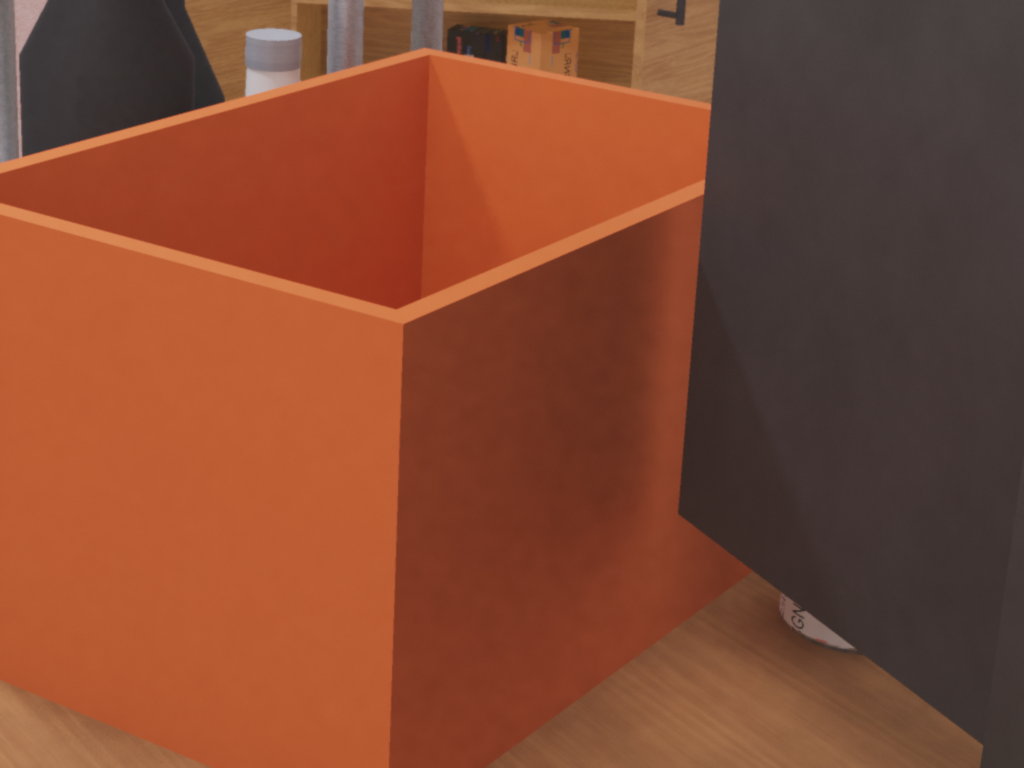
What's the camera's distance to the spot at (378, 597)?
0.873 metres from the camera.
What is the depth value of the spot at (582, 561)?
Estimated at 0.994 metres.
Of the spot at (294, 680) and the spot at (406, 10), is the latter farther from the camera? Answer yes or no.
yes
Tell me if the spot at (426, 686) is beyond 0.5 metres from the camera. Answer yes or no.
yes
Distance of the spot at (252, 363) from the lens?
0.876 metres from the camera.
